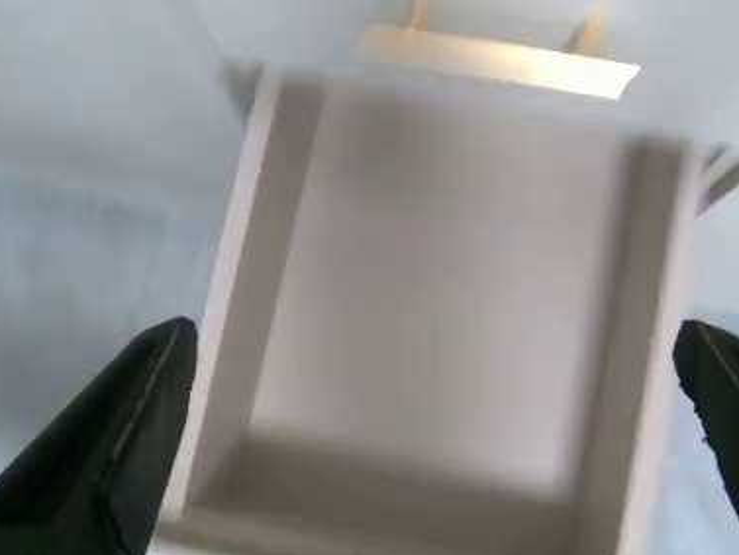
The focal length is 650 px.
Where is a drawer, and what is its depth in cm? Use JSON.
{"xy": [416, 481], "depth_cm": 61.0}
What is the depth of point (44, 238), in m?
1.044
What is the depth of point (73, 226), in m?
1.042
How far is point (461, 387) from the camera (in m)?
0.616
